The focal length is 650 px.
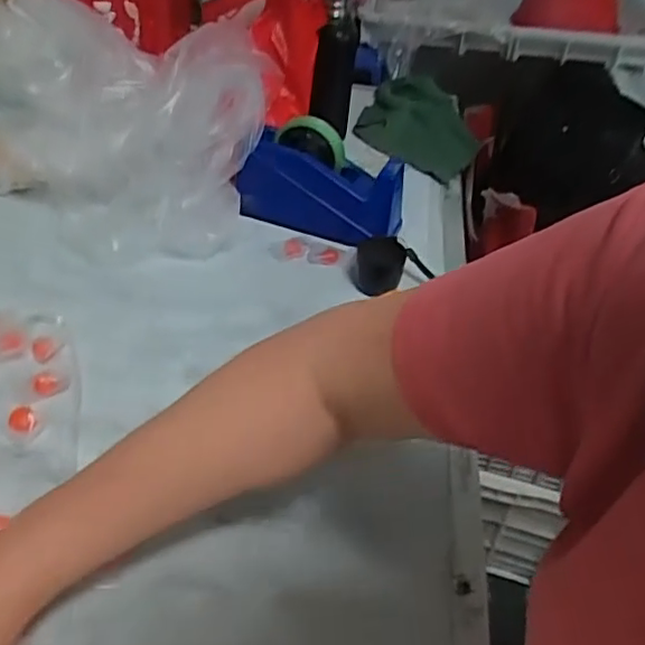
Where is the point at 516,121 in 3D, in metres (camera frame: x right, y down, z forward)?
(0.294, -0.304, 0.981)

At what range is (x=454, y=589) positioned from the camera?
0.453 metres

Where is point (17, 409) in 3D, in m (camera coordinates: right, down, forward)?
(-0.256, 0.073, 0.543)

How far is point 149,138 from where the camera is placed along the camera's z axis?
692 millimetres

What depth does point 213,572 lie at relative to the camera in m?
0.461

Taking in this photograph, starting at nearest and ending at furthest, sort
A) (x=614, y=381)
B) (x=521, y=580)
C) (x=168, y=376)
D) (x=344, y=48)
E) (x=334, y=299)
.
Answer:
(x=614, y=381) < (x=168, y=376) < (x=334, y=299) < (x=344, y=48) < (x=521, y=580)

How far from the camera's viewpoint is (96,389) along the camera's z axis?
0.581 m

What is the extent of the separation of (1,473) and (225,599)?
0.212 metres

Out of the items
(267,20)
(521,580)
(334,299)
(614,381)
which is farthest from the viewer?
(521,580)

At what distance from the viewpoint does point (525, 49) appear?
121.7 centimetres

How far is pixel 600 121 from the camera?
0.854 m

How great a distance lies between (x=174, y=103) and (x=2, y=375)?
12.84 inches

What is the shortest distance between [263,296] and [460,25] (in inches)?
31.77

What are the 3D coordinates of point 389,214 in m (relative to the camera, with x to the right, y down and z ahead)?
(0.078, -0.127, 0.762)

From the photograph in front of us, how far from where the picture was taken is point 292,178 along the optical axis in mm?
738

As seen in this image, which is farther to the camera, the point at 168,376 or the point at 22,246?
the point at 22,246

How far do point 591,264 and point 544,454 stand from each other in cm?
9.3

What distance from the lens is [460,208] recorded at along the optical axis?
88.8 centimetres

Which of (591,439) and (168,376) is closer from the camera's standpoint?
(591,439)

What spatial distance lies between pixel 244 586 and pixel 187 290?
347 millimetres

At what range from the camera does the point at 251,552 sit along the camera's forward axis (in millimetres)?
476

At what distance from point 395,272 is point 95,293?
32.1 centimetres

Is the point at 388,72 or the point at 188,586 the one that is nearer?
the point at 188,586
